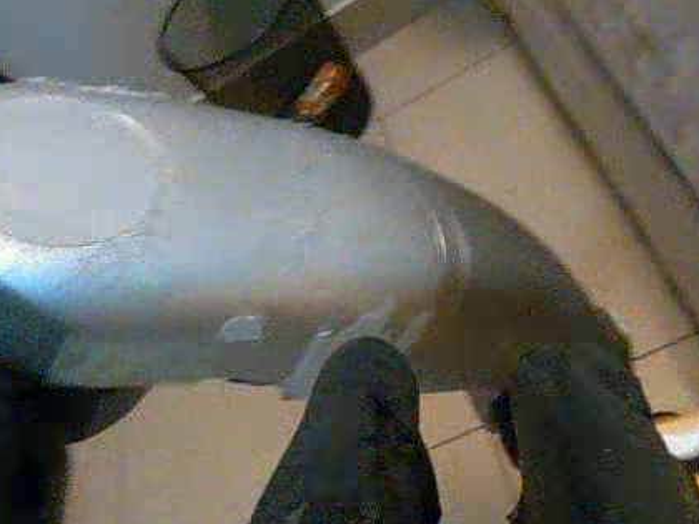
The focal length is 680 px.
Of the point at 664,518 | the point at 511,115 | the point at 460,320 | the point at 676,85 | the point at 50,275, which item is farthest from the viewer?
the point at 511,115

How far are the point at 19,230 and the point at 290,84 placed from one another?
978mm

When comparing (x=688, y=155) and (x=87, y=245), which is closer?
(x=87, y=245)

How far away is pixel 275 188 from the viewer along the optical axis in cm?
20.6

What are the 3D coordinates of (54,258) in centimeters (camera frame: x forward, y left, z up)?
(17.0, 7.0, 0.0)

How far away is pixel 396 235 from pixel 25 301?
0.372 feet

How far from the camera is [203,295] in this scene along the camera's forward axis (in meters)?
0.18

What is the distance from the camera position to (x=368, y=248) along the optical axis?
222mm

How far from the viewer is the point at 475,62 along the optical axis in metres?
1.09

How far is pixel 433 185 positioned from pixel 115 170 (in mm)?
125

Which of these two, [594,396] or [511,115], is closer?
[594,396]

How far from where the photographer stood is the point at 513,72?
103.8cm

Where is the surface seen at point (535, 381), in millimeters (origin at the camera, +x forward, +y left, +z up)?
(79, -22, -14)

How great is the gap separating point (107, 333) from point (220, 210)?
0.04 metres

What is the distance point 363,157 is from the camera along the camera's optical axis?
245 millimetres

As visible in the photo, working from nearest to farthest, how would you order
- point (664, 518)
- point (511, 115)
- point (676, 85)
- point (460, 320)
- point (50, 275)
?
point (664, 518), point (50, 275), point (460, 320), point (676, 85), point (511, 115)

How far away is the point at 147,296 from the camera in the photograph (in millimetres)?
178

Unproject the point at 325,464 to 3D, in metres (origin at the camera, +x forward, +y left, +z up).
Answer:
(0.068, 0.002, -0.021)

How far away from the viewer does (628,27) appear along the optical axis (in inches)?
18.28

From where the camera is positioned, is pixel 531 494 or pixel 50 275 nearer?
pixel 531 494

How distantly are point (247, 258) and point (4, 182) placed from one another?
0.06 m

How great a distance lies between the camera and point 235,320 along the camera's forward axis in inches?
7.53

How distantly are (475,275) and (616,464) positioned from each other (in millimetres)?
201
